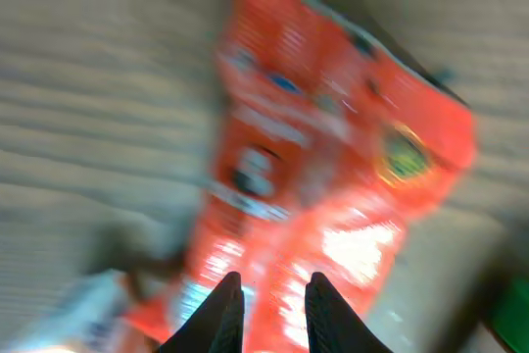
Relative to where the gripper currently aims, the red packet located at (x=328, y=167) lies 2.5 cm right and 1.6 cm up.
Ignoring sideways offset, the red packet located at (x=328, y=167) is ahead of the fingertips along the gripper's pointing direction by 5.4 cm.
